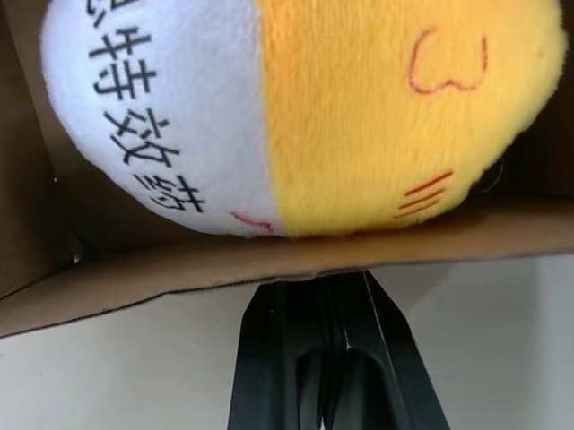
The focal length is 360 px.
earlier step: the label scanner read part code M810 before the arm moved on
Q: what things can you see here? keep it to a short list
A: plush toy, cardboard box, black gripper, pale surface
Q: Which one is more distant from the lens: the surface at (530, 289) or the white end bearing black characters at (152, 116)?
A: surface at (530, 289)
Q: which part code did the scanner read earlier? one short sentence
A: the scanner read part code M810.
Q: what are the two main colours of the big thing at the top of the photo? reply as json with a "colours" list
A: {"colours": ["white", "yellow"]}
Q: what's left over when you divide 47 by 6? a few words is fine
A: a remainder of 5
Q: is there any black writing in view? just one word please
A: yes
